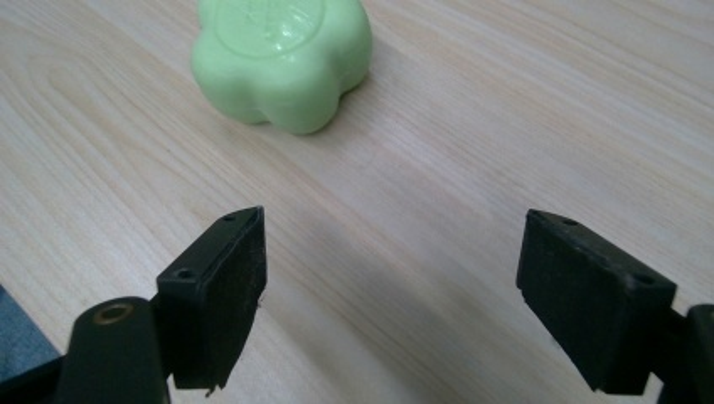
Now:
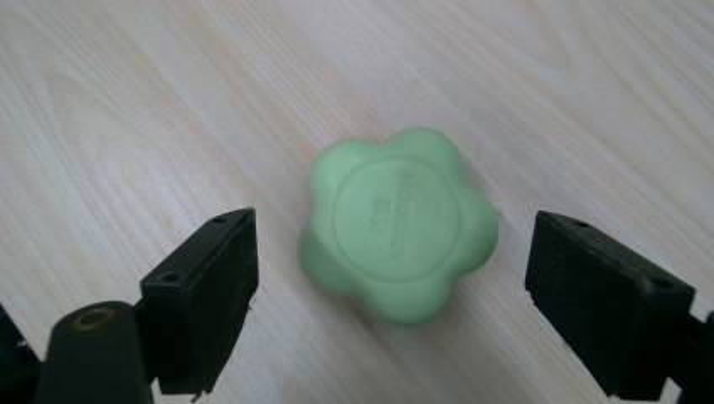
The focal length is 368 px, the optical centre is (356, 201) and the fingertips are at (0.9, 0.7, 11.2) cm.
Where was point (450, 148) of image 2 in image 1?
out of view
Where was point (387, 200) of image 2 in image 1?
[259, 1]
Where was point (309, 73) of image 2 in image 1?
out of view
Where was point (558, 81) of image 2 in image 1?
out of view
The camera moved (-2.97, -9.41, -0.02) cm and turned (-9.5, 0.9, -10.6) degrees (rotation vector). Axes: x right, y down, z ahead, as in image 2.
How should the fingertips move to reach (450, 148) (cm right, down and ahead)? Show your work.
In image 1: out of view, so can't triangulate
Depth by eye: about 11.9 cm
Right of the camera = (x - centre x) * depth / focal length = (450 - 356) * 11.9 / 368 = 3.0 cm
Down from the camera = (y - centre y) * depth / focal length = (148 - 201) * 11.9 / 368 = -1.7 cm
Offset = (right, down, depth) - fingertips = (3.0, -1.7, 11.9) - (0.9, 0.7, 11.2) = (2.1, -2.4, 0.7) cm
If I closed now, would that point be between the fingertips? no
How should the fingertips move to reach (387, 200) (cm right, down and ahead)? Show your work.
In image 1: (259, 1)
Lens distortion: small
Without the rotation = (259, 1) rotated by (9.5, -0.9, 10.6) degrees = (290, -105)
Disparity in y = -105 - 200 = -305 px
Pixels from centre = -105 - 201 = -306 px
Depth = (focal length * move down - pixels from centre * move ahead) / disparity = (368 * (-9.41) - (-306) * (-0.02)) / (-305) = (-3462.88 - 6.12) / (-305) = -3469 / (-305) = 11.4 cm
Right of the camera = (x - centre x) * depth / focal length = (387 - 356) * 11.4 / 368 = 1.0 cm
Down from the camera = (y - centre y) * depth / focal length = (200 - 201) * 11.4 / 368 = 0.0 cm
Offset = (right, down, depth) - fingertips = (1.0, 0.0, 11.4) - (0.9, 0.7, 11.2) = (0.1, -0.7, 0.2) cm
If I closed now, would that point be between the fingertips? yes
